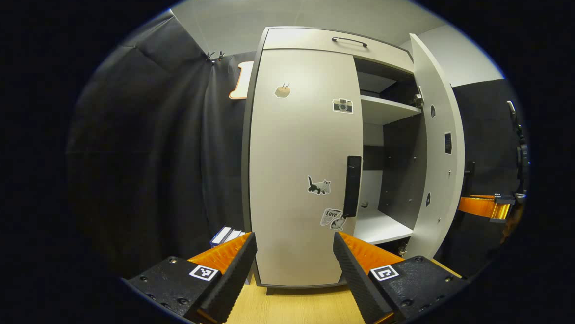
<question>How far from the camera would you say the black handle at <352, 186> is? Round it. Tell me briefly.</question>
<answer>Measured from the camera, the black handle at <352, 186> is 29 centimeters away.</answer>
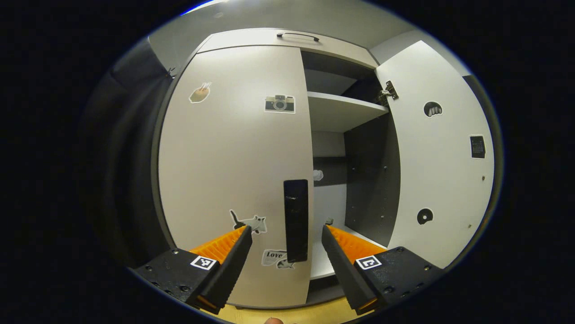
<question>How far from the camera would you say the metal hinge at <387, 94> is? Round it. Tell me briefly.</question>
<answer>Measured from the camera, the metal hinge at <387, 94> is 27 centimeters away.</answer>
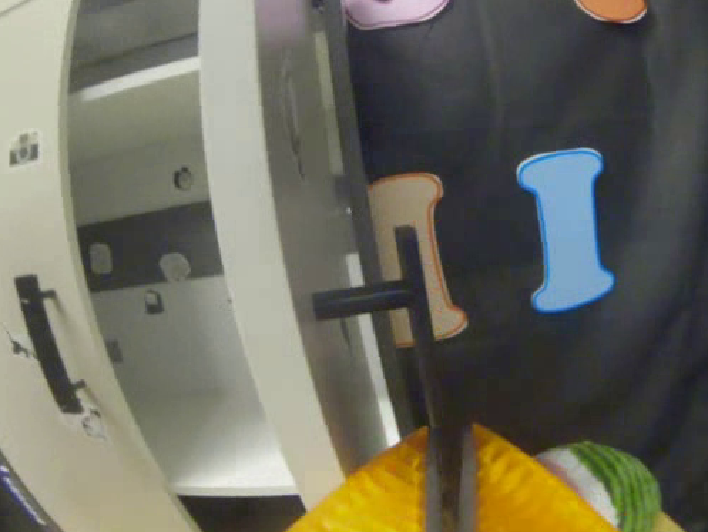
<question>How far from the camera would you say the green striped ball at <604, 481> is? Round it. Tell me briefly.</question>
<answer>Measured from the camera, the green striped ball at <604, 481> is 55 centimeters away.</answer>
